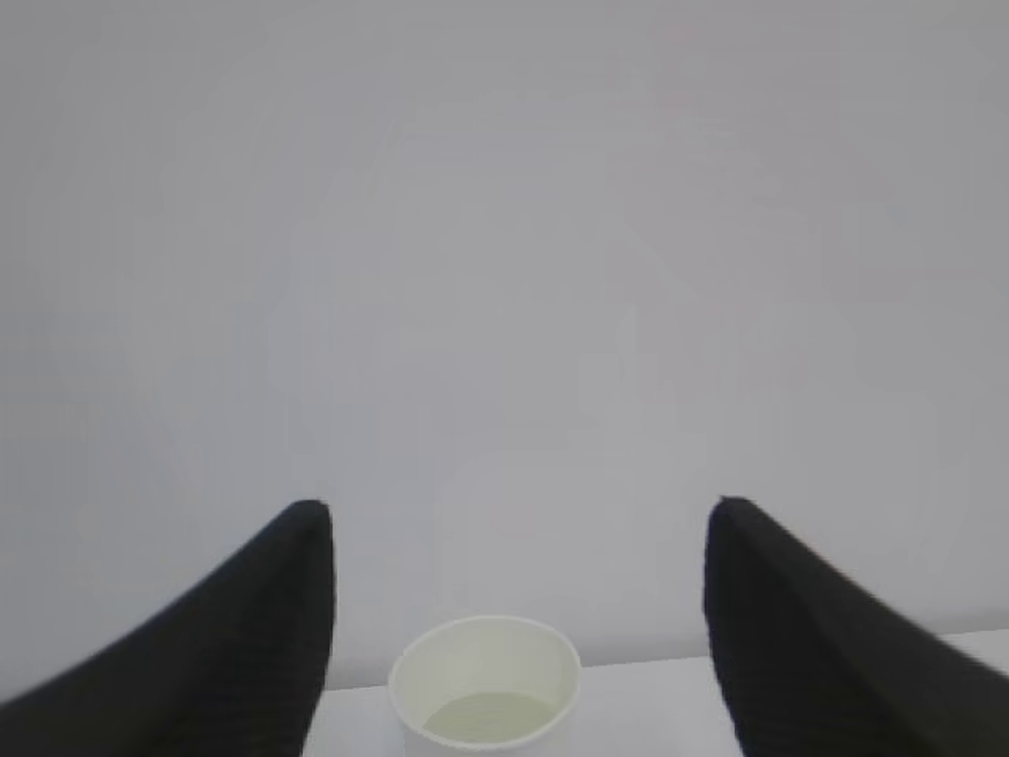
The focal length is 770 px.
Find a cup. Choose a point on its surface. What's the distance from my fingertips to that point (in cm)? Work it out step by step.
Where the fingertips would meet: at (519, 557), depth: about 12.0 cm
Cup: at (489, 682), depth: about 39.0 cm
Ahead = object depth - fingertip depth = 39.0 - 12.0 = 27.0 cm
Right of the fingertips: about -1.0 cm
Down from the fingertips: about 13.3 cm
Total distance = sqrt(ahead^2 + right^2 + down^2) = sqrt(27.0^2 + (-1.0)^2 + 13.3^2) = 30.1 cm
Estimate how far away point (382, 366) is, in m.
0.46
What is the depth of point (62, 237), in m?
0.42
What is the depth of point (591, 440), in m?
0.49
